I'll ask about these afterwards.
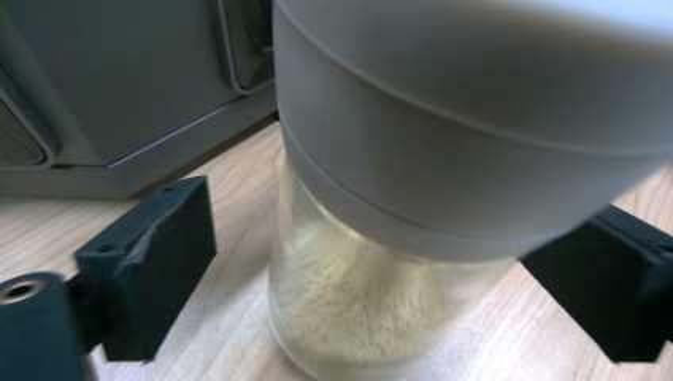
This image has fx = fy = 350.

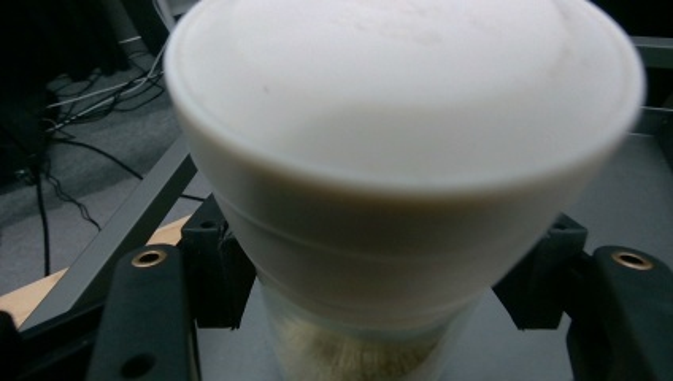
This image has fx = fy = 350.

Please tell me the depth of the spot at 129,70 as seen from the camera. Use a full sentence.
From the lens, the spot at 129,70 is about 81.0 inches away.
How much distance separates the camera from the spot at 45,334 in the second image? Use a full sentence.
The camera's distance to the spot at 45,334 in the second image comes out to 2.6 inches.
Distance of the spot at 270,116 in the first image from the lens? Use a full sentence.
The depth of the spot at 270,116 in the first image is 7.5 inches.
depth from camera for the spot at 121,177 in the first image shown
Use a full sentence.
From the lens, the spot at 121,177 in the first image shown is about 5.0 inches away.
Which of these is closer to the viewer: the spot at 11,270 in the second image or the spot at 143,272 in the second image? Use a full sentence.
Between the spot at 11,270 in the second image and the spot at 143,272 in the second image, the lens is nearest to the spot at 143,272 in the second image.
